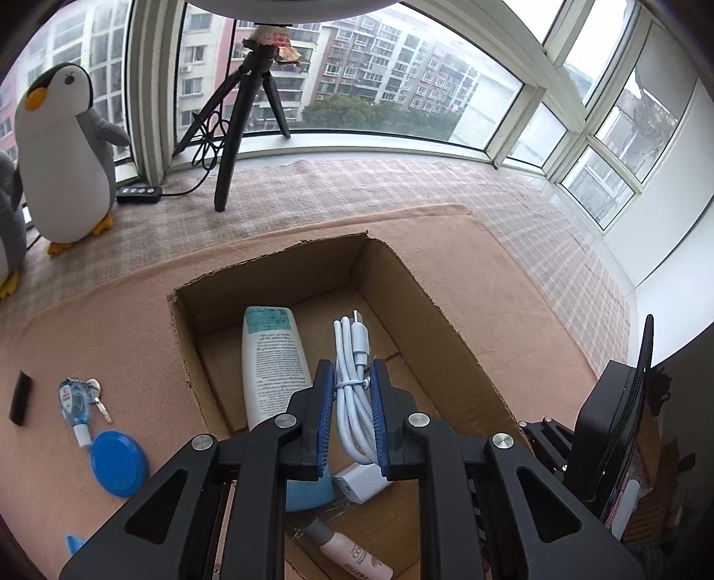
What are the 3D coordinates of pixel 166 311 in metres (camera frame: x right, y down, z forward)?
(-0.157, 0.012, 0.195)

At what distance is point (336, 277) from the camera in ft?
0.787

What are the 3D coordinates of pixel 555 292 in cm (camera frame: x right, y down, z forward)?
(37.2, -0.8, 40.0)

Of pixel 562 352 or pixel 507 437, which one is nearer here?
pixel 507 437

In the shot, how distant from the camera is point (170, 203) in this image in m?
0.263

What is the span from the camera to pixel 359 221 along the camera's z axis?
0.326 metres

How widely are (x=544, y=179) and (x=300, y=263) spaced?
4.567ft

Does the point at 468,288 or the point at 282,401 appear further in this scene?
the point at 468,288

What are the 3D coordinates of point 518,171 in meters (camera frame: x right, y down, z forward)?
(0.649, -0.489, 0.840)

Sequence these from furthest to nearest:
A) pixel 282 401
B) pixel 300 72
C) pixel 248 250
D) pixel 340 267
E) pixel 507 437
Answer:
pixel 300 72, pixel 248 250, pixel 340 267, pixel 282 401, pixel 507 437

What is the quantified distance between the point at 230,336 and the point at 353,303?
111 millimetres

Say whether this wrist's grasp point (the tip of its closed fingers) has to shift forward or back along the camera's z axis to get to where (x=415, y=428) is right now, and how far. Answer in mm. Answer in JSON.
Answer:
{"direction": "back", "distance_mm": 58}

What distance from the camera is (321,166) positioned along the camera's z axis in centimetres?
39.1

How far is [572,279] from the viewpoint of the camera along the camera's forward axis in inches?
18.33

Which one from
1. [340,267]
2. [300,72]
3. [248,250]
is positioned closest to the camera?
[340,267]

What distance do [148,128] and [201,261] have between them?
0.610 ft

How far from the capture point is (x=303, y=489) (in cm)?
12.9

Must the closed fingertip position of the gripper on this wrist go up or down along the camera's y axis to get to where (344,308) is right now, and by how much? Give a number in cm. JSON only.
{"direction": "up", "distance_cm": 2.4}

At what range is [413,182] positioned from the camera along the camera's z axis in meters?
0.445

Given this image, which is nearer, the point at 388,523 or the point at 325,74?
the point at 388,523

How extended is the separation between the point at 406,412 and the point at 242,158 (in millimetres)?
399

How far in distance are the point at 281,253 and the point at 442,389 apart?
163 mm

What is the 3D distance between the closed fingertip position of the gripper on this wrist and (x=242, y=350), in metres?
0.082

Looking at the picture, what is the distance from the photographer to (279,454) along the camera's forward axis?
0.210 feet

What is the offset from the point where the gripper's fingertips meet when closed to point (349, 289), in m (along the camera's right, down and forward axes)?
(-0.002, -0.042, 0.125)

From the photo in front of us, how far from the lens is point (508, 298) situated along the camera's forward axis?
1.097 feet

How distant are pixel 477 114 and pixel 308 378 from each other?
0.759m
